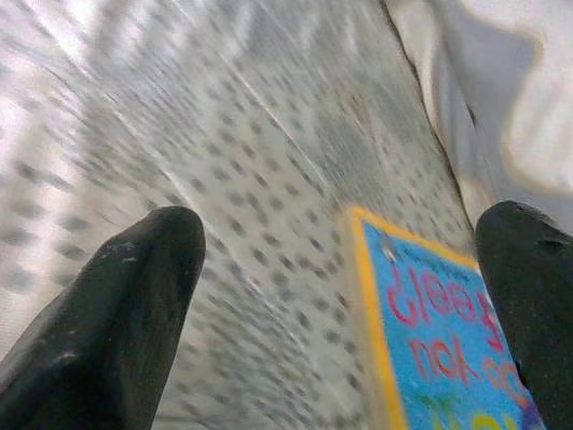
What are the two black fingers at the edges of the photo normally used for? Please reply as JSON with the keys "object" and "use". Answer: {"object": "black gripper fingers", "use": "grasping and holding objects"}
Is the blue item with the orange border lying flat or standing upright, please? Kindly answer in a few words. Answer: Lying flat.
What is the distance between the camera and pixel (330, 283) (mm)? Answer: That's 214 mm.
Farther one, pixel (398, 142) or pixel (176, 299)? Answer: Pixel (398, 142), by depth.
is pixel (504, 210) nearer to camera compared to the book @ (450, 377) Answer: Yes.
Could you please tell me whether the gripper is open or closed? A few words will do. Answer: It is open.
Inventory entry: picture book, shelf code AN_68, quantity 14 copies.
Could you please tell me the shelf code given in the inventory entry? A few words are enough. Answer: AN_68
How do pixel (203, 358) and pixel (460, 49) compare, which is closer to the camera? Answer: Pixel (203, 358) is closer to the camera.
